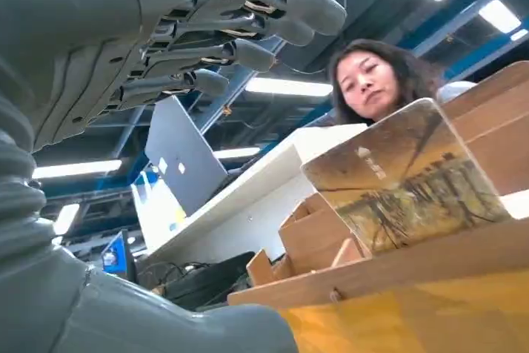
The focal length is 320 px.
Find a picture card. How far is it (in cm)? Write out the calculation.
Pixel: (400, 179)
Endpoints: (346, 225), (470, 153)
Size in the image = √((470 - 346)² + (225 - 153)²) = 143 px
Real size ≈ 5.2 cm
Distance = focal length · real size / size in the image = 320 · 5.2 / 143 = 11.6 cm
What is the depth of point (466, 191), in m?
0.101
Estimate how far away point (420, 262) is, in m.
0.119
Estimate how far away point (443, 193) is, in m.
0.105
